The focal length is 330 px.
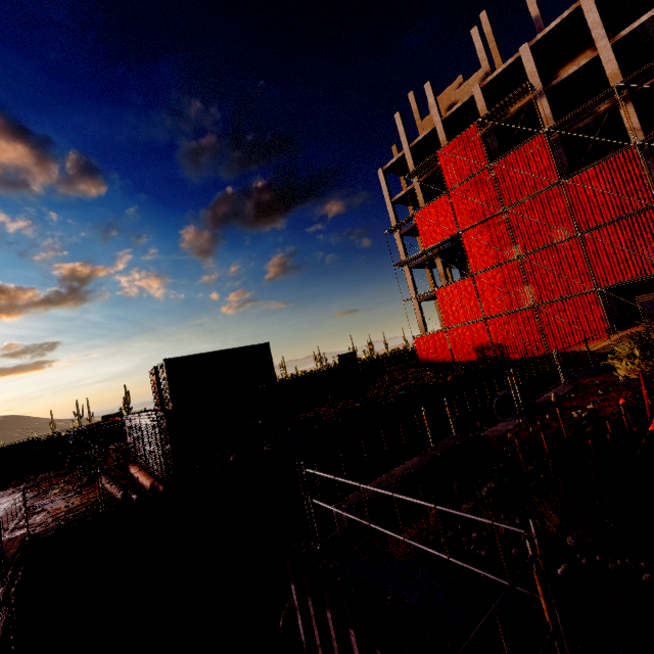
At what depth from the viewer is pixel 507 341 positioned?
27.2 meters

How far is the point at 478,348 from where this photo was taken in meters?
29.2

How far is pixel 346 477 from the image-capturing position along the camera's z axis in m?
15.9

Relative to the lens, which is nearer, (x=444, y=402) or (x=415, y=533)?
(x=415, y=533)

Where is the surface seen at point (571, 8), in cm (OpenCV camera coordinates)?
(1749, -2275, 2338)

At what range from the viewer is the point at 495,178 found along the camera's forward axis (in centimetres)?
2652

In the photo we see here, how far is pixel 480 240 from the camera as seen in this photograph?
28000mm

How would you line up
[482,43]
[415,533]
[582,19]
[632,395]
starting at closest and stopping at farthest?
[415,533] → [632,395] → [582,19] → [482,43]

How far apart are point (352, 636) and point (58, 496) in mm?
16625

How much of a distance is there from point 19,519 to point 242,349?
37.3ft

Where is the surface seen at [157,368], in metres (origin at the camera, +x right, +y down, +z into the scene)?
(-9.84, 2.41, 19.03)

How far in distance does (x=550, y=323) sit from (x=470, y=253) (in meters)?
8.50

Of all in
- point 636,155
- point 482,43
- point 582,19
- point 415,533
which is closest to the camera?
point 415,533

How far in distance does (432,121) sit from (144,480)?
139 ft

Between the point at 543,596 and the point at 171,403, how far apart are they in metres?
17.5

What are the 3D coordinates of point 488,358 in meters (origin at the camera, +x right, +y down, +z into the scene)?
(14.15, 2.72, 28.56)

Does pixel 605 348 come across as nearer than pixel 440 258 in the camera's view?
Yes

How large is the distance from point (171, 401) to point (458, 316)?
24802mm

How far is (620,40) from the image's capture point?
71.6ft

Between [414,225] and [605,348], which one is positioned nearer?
[605,348]

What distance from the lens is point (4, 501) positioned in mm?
17078

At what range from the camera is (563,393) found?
11.9m

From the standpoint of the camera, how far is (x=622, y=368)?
40.2 feet
